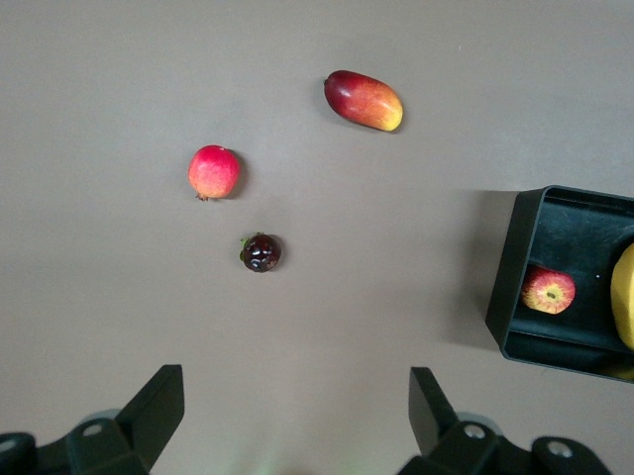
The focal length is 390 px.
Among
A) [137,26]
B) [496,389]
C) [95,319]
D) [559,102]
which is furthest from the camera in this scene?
[95,319]

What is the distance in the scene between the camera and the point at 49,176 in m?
0.652

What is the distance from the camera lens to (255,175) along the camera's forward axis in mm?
618

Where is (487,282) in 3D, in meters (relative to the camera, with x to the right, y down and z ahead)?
(0.269, 0.066, 0.614)

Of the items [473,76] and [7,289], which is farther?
[7,289]

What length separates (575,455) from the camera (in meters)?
0.092

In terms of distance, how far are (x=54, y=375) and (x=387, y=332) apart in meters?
0.621

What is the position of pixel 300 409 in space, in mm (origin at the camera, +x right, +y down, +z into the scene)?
(-34, 297, 677)

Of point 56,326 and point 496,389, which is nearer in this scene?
point 496,389

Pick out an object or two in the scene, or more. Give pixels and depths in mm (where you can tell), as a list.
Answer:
- small dark fruit (261, 252): 589 mm
- oblong red-yellow mango (364, 100): 537 mm
- banana (624, 297)
- box (515, 287): 515 mm
- pinkish-red round fruit (213, 171): 563 mm

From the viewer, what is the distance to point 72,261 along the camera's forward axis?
67.2cm

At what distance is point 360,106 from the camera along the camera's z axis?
540 millimetres

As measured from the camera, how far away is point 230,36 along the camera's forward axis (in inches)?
23.16

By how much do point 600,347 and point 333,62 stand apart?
0.620m

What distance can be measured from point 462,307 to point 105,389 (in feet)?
2.158

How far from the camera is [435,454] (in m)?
0.093

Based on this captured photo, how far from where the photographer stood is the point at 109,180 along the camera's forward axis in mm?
643

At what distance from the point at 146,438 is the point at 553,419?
0.726m
